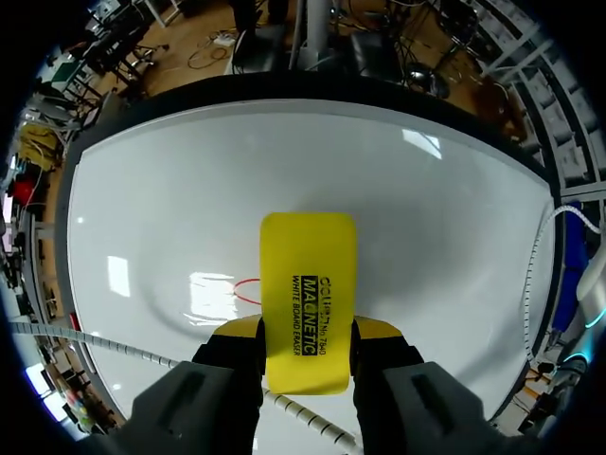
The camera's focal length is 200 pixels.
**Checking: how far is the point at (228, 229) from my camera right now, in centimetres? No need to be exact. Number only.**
14

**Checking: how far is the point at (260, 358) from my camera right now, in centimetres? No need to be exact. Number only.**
8

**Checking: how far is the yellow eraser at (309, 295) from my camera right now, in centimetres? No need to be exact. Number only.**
9

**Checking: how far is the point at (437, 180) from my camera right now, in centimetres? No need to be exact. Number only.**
14

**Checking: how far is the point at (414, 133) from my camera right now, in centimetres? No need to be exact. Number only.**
15

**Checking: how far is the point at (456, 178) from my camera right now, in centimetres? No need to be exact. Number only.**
14

